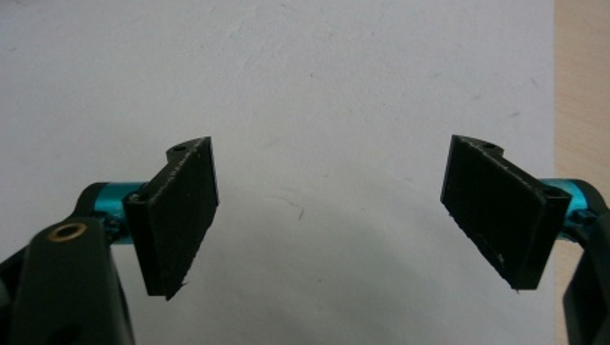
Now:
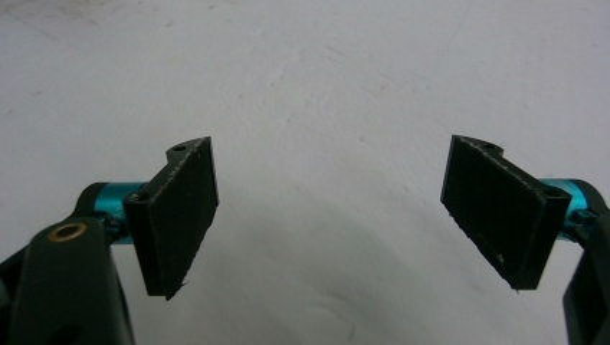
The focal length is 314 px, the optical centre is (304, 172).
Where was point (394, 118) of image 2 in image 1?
[338, 56]
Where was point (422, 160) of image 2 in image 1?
[361, 86]
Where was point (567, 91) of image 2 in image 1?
[493, 30]
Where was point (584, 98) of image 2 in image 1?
[508, 35]
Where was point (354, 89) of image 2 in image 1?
[303, 35]
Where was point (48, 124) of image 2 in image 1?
[26, 71]
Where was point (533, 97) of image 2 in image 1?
[463, 35]
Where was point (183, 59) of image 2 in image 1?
[147, 17]
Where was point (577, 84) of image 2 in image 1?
[503, 24]
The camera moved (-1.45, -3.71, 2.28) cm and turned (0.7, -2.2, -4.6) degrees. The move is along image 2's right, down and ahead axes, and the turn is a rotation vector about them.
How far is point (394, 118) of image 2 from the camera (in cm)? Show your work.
Same point in image 1: (338, 56)
Lens distortion: small
With the camera's turn undone = (338, 56) rotated by (-0.7, 2.2, 4.6) degrees = (359, 63)
Parallax in y = 63 - 118 = -55 px
Pixels from centre = 63 - 172 = -109 px
Depth = (focal length × move down - pixels from centre × move ahead) / parallax = (314 × (-3.71) - (-109) × 2.28) / (-55) = (-1164.94 - (-248.52)) / (-55) = -916.42 / (-55) = 16.7 cm
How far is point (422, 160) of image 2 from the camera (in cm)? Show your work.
Same point in image 1: (361, 86)
Lens distortion: small
With the camera's turn undone = (361, 86) rotated by (-0.7, 2.2, 4.6) degrees = (380, 95)
Parallax in y = 95 - 160 = -65 px
Pixels from centre = 95 - 172 = -77 px
Depth = (focal length × move down - pixels from centre × move ahead) / parallax = (314 × (-3.71) - (-77) × 2.28) / (-65) = (-1164.94 - (-175.56)) / (-65) = -989.38 / (-65) = 15.2 cm
